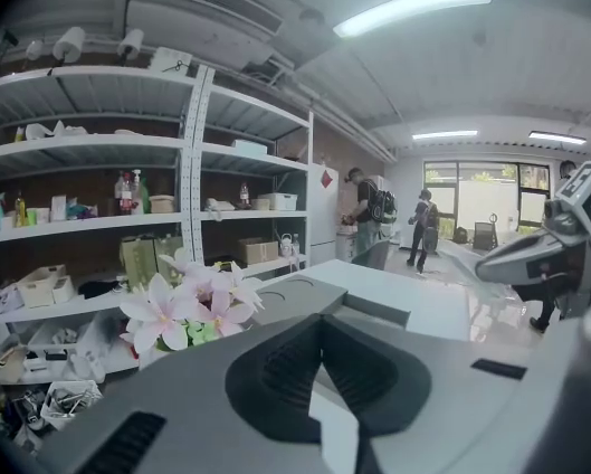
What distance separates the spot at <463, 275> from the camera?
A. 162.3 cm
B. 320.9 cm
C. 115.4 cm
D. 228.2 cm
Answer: D. 228.2 cm
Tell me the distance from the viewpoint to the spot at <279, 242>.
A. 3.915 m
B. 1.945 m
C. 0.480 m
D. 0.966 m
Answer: B. 1.945 m
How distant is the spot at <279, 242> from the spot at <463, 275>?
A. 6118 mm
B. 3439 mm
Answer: B. 3439 mm
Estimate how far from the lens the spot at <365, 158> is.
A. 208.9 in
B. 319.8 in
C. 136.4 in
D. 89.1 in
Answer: C. 136.4 in
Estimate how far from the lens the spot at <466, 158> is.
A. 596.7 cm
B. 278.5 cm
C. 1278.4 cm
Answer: B. 278.5 cm
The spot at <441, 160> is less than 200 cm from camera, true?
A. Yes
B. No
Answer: B. No
